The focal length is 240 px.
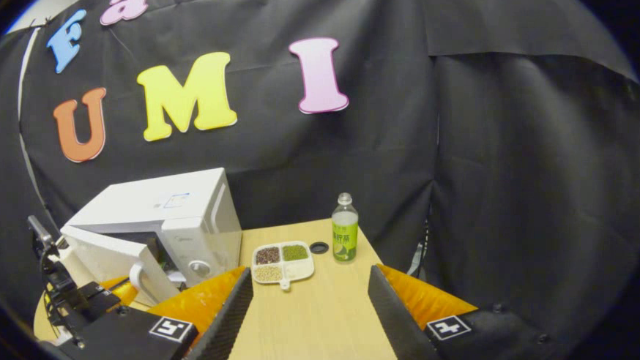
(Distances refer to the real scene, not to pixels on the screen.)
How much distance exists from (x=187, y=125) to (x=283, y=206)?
48.4 centimetres

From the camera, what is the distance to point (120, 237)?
0.342m

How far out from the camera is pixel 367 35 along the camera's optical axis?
66.8 centimetres

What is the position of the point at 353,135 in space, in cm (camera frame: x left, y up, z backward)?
(-11.8, 17.5, -80.2)

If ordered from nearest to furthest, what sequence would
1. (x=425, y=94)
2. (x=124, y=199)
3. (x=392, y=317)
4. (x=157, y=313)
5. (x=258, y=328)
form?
(x=157, y=313)
(x=392, y=317)
(x=258, y=328)
(x=124, y=199)
(x=425, y=94)

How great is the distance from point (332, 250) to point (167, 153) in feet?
2.155

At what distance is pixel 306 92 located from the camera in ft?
2.370

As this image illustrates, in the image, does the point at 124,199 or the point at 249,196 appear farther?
the point at 249,196

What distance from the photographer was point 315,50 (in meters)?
0.672

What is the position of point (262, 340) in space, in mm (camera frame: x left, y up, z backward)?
(104, -359, -344)

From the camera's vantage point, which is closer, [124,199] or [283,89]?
[124,199]

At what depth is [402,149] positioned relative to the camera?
838mm

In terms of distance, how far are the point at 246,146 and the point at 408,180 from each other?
63.3 cm

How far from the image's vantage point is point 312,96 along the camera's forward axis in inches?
28.76

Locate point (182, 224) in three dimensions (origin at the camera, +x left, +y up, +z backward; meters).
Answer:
(0.239, -0.089, -0.352)

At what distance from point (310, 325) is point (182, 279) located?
32.5 cm

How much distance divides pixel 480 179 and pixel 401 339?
746mm

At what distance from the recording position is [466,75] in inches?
22.62

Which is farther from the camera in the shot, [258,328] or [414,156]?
[414,156]

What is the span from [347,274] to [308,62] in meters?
0.725

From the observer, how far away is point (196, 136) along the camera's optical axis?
2.300ft

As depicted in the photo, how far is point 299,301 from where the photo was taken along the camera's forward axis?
17.70 inches

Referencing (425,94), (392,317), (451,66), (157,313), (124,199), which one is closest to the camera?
(157,313)
